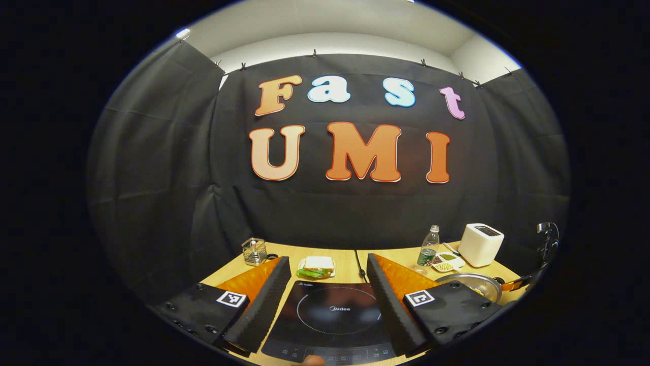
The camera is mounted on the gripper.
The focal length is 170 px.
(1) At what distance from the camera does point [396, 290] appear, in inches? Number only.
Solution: 2.9
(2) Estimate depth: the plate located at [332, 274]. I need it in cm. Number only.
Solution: 50.0
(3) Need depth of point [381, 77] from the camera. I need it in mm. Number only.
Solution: 641
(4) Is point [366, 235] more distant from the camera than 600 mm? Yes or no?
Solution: Yes.
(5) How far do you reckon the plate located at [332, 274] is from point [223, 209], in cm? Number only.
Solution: 69.1
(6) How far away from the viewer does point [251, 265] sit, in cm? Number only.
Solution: 52.3
